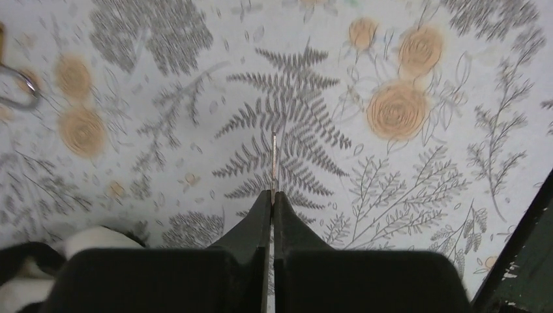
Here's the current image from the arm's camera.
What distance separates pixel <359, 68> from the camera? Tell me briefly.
In this image, the depth of pixel <359, 68> is roughly 7.4 inches.
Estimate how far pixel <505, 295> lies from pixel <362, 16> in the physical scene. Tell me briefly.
The 3D distance between pixel <362, 16> and pixel <505, 295> comes to 9.2 inches.
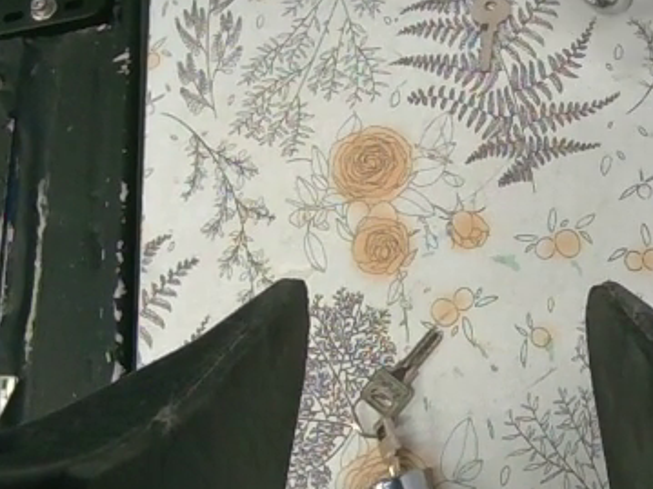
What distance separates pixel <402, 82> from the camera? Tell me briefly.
In this image, the depth of pixel <402, 82> is roughly 15.0 inches.
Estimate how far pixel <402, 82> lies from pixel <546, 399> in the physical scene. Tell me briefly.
The 3D distance between pixel <546, 399> and pixel <402, 82> comes to 6.5 inches.
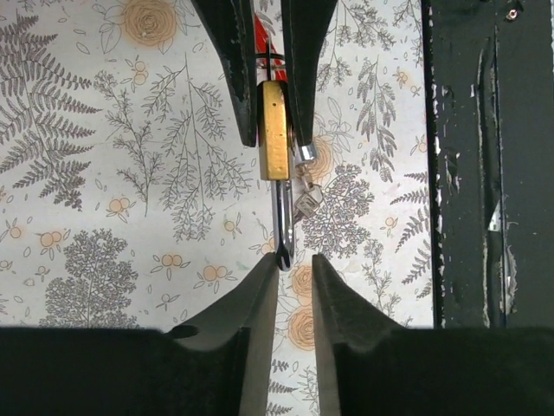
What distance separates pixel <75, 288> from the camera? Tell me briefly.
In this image, the depth of pixel <75, 288> is roughly 12.2 inches.
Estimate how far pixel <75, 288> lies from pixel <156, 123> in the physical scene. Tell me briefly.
The 3D distance between pixel <156, 123> and pixel <75, 288> comes to 5.9 inches.
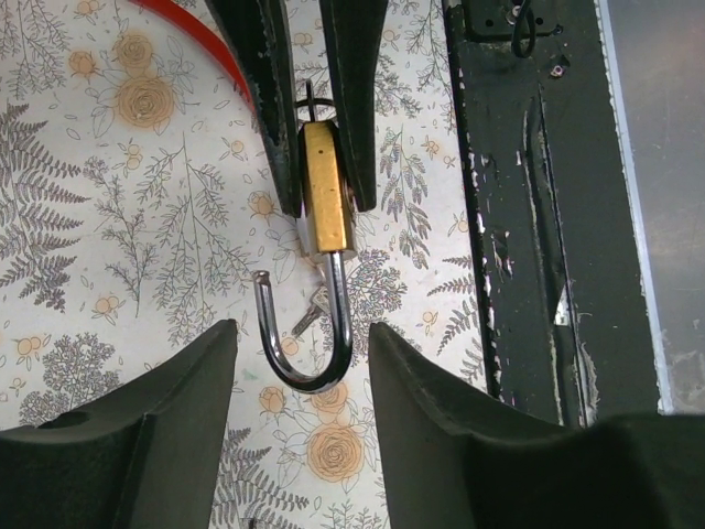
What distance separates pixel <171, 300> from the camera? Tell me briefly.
In this image, the depth of pixel <171, 300> is roughly 12.8 inches.
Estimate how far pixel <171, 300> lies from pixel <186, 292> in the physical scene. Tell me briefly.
The 3D distance between pixel <186, 292> and pixel <171, 300> comes to 0.5 inches.
